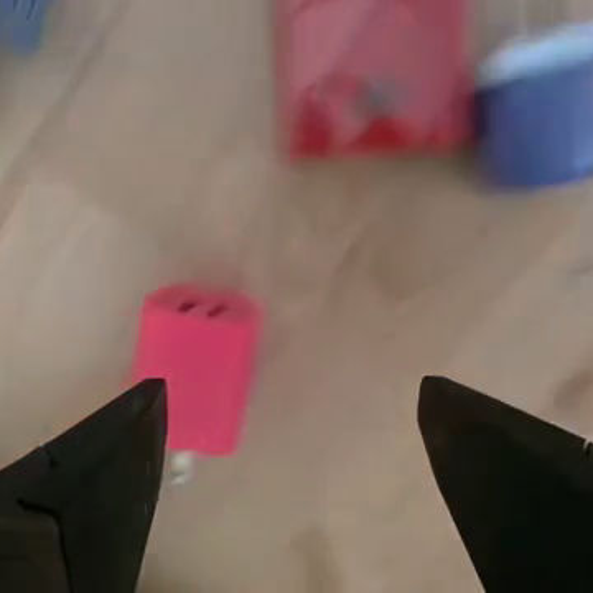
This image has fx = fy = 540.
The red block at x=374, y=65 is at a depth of 5 inches.
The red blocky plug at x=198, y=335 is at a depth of 6 inches.
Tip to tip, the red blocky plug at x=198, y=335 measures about 2 inches.
